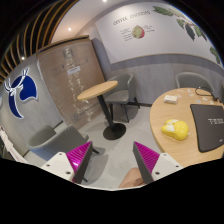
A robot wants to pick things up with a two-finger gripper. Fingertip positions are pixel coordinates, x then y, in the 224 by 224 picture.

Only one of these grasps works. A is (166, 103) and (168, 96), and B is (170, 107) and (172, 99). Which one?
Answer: A

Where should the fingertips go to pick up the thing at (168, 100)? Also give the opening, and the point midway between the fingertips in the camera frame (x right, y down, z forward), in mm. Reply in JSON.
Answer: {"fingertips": [[162, 100], [178, 103]], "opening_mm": 87, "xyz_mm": [279, -48, 349]}

